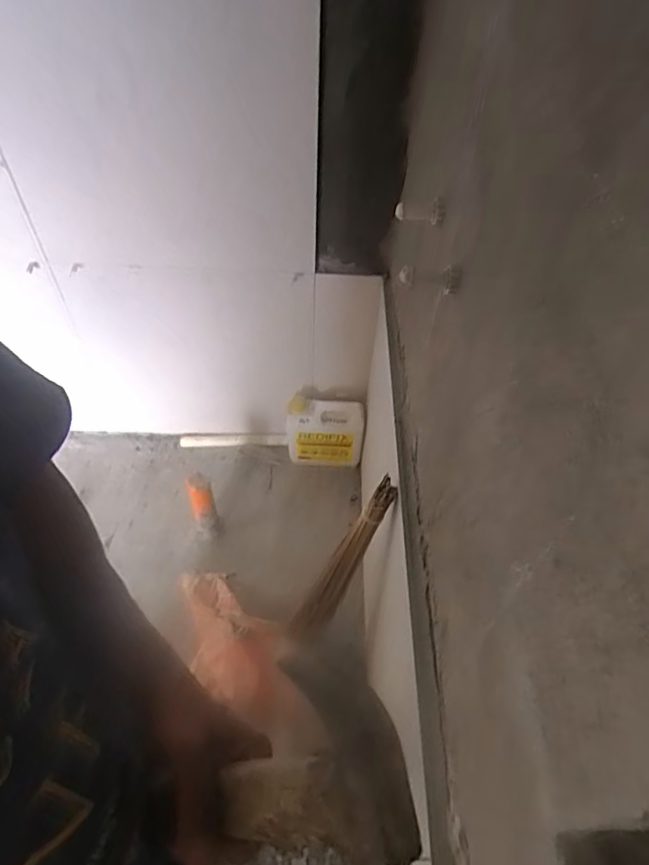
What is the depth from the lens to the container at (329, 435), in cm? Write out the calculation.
Edges: (286, 430), (364, 430)
Real size across the line of sight ≈ 22.5 cm
Apparent size = 364 - 286 = 78 px
Focal length ≈ 540 px
Depth = focal length × real size / apparent size = 540 × 22.5 / 78 = 155.8 cm
